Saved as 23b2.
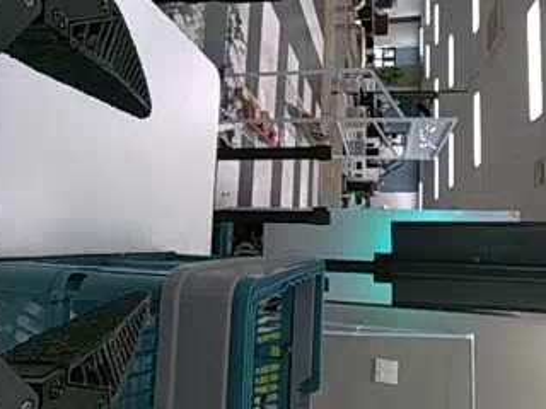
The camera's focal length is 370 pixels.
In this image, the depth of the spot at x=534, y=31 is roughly 3.78 m.
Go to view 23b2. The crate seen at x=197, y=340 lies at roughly 0.23 m from the camera.
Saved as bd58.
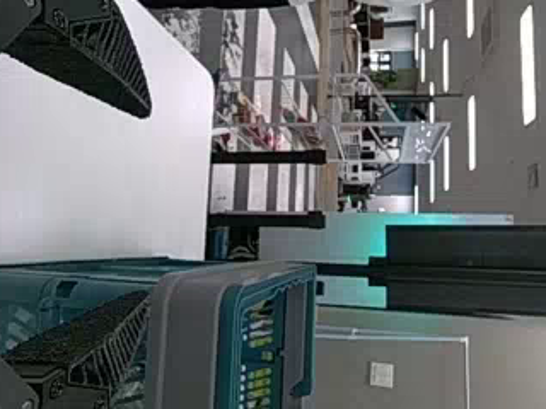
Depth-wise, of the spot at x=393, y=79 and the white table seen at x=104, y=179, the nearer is the white table seen at x=104, y=179.
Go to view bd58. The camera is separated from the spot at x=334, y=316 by 2.11 m.
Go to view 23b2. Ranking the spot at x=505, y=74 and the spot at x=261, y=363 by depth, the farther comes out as the spot at x=505, y=74.
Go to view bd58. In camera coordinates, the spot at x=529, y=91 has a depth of 3.73 m.
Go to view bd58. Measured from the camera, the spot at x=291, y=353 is 0.50 m away.
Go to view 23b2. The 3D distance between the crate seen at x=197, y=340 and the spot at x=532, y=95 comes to 4.62 m.
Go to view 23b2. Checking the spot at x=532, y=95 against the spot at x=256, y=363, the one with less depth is the spot at x=256, y=363.
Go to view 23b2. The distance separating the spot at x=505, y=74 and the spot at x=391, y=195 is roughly 2.35 m.
